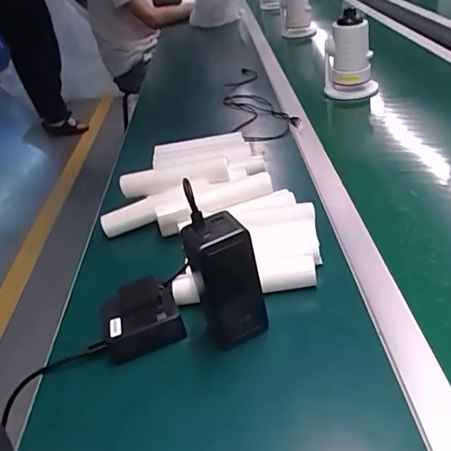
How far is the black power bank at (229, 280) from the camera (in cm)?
48.5
